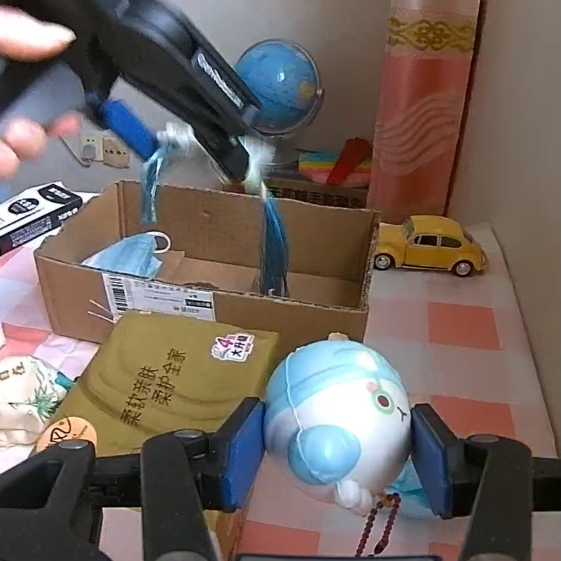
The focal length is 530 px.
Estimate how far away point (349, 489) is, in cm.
11.7
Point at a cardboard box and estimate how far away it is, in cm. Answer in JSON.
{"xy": [35, 212], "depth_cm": 47.5}
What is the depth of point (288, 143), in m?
1.26
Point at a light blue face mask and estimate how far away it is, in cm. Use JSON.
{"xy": [134, 254], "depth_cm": 37.2}
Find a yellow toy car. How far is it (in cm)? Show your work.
Position in the image: (425, 241)
Edges: (429, 268), (433, 216)
Apparent span = sqrt((433 - 429)^2 + (268 - 216)^2) = 52 px
True span: about 4.8 cm
Depth = focal length * true span / apparent span = 530 * 4.8 / 52 = 48.9 cm
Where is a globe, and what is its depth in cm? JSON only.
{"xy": [279, 71], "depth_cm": 104.6}
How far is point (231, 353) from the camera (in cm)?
27.0
